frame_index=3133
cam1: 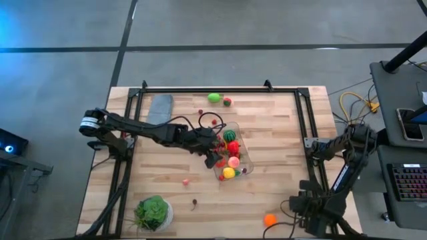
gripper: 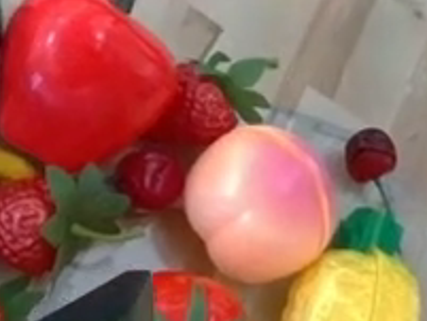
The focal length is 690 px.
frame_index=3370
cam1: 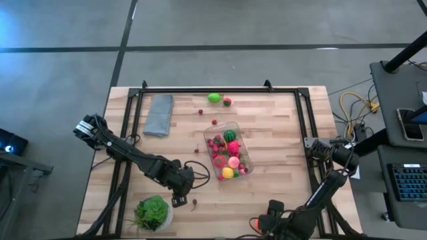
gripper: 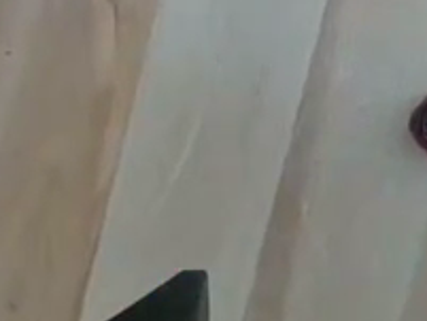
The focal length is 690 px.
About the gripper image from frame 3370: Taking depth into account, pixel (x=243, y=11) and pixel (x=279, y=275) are 7.3 cm apart.
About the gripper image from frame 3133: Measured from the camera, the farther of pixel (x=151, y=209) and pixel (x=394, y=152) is pixel (x=394, y=152).
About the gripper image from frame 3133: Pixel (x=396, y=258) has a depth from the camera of 24.1 cm.
